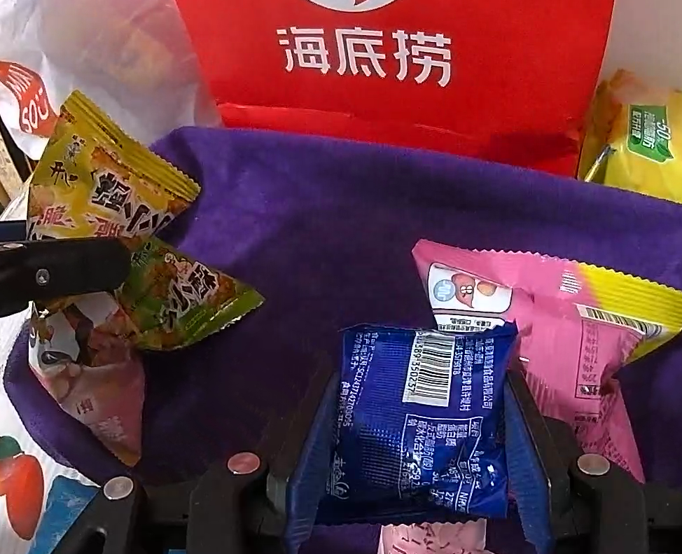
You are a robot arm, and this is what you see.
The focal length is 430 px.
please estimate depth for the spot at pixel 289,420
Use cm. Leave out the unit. 9.5
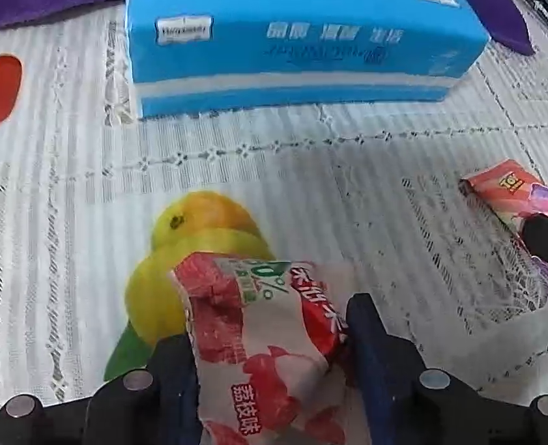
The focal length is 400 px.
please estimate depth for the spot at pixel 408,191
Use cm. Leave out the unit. 17.0
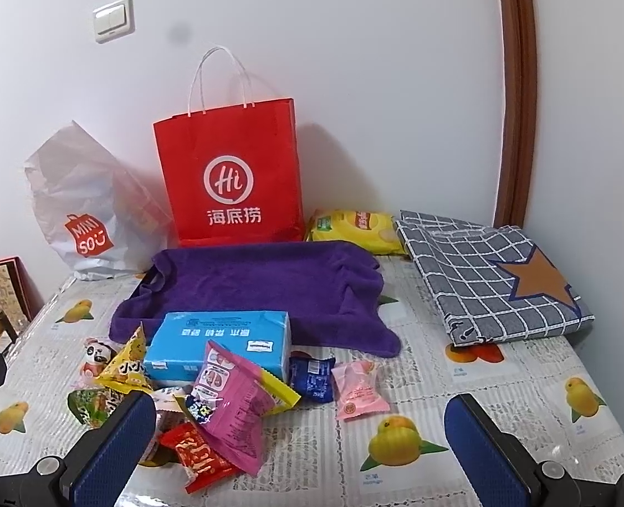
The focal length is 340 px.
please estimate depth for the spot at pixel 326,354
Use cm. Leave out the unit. 39.9
